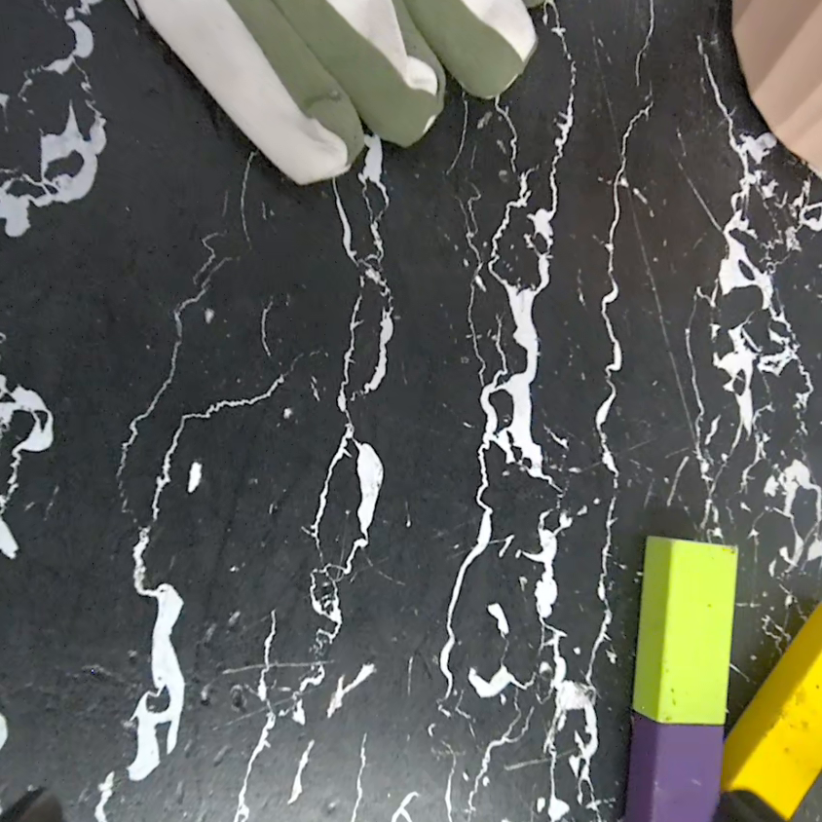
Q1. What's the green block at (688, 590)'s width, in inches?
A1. 1.3 in wide.

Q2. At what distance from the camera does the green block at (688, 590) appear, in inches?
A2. Depth: 9.2 in.

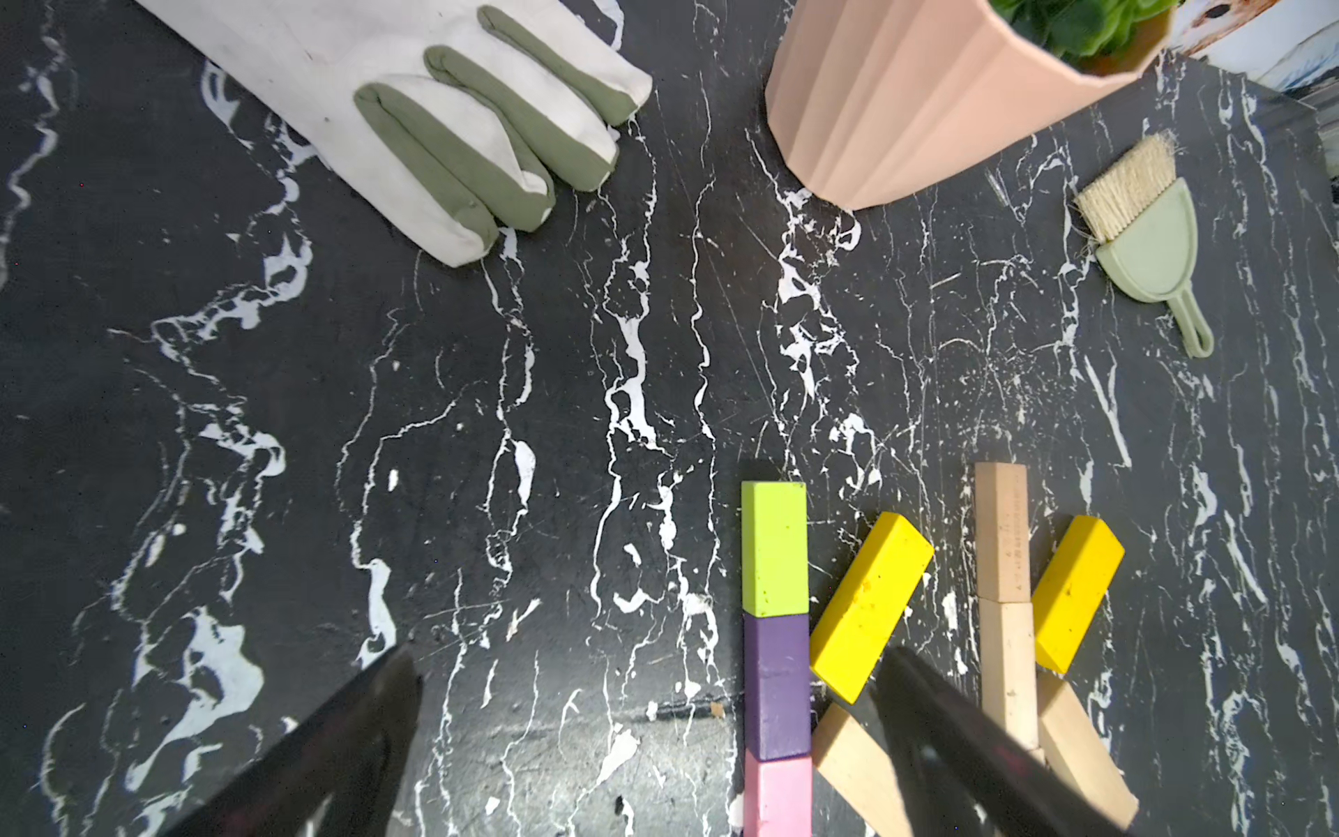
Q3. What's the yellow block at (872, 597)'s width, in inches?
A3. 1.4 in wide.

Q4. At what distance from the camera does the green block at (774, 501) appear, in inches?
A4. Depth: 9.2 in.

